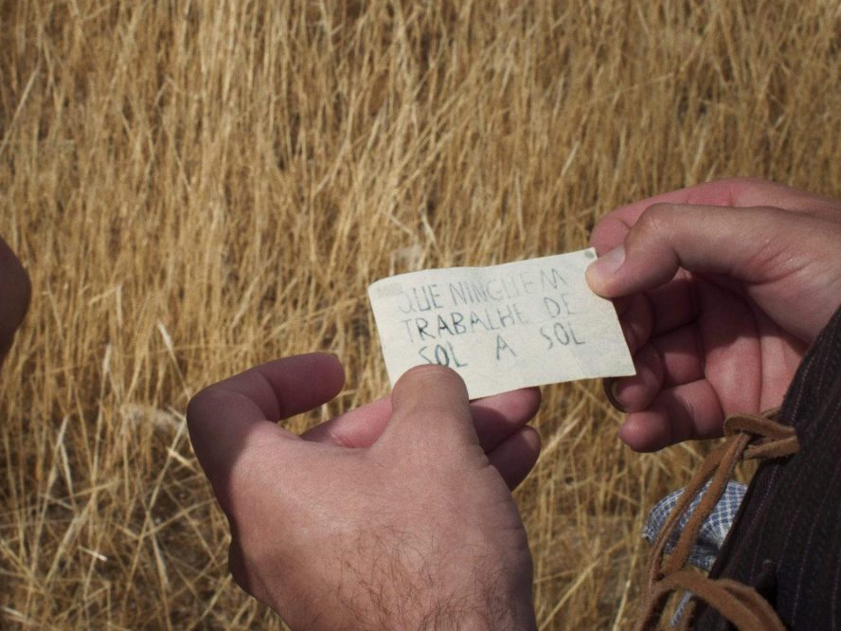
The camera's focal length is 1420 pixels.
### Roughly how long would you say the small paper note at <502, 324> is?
8.8 cm

